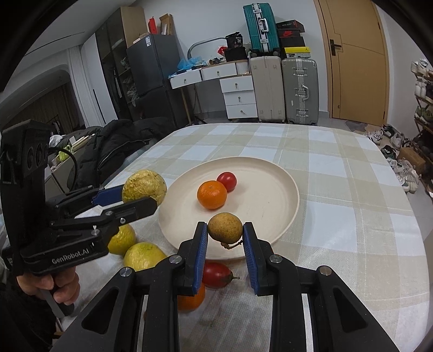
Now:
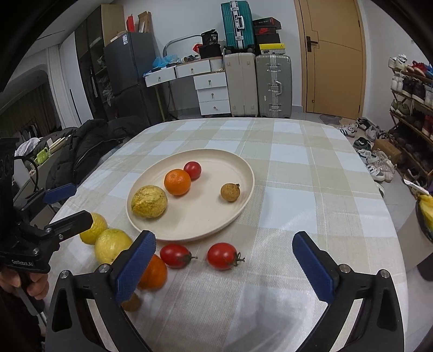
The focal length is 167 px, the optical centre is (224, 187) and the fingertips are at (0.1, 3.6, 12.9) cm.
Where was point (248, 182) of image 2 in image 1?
[292, 195]
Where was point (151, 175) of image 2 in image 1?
[184, 183]
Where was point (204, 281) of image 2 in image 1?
[245, 302]
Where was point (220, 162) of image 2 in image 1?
[259, 172]
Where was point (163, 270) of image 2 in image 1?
[201, 291]
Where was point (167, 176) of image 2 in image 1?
[201, 188]
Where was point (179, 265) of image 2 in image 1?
[219, 285]
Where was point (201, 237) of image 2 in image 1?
[243, 256]
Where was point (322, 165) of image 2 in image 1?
[359, 178]
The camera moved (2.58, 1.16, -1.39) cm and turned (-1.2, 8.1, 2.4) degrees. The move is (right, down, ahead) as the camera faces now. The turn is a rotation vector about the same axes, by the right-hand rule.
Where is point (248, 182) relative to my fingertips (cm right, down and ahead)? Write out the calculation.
In image 1: (292, 195)
Lens distortion: too large to triangulate
Estimated depth ≈ 23.7 cm
Right of the camera = (x - centre x) * depth / focal length = (248 - 224) * 23.7 / 167 = 3.4 cm
Down from the camera = (y - centre y) * depth / focal length = (182 - 187) * 23.7 / 167 = -0.7 cm
From the fingertips = (right, down, depth) - fingertips = (3.4, -0.7, 23.7) - (0.1, 3.6, 12.9) = (3.3, -4.3, 10.8) cm
Between the fingers? no
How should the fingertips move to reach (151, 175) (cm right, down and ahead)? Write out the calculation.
In image 1: (184, 183)
Lens distortion: small
With the camera's turn undone = (184, 183) rotated by (1.2, -8.1, -2.4) degrees = (158, 181)
Shift in x = 158 - 151 = 7 px, too small to triangulate
Estimated depth ≈ 28.4 cm
Right of the camera ≈ -13.4 cm
Down from the camera ≈ -2.2 cm
From the fingertips = (right, down, depth) - fingertips = (-13.4, -2.2, 28.4) - (0.1, 3.6, 12.9) = (-13.5, -5.8, 15.5) cm
Between the fingers? no
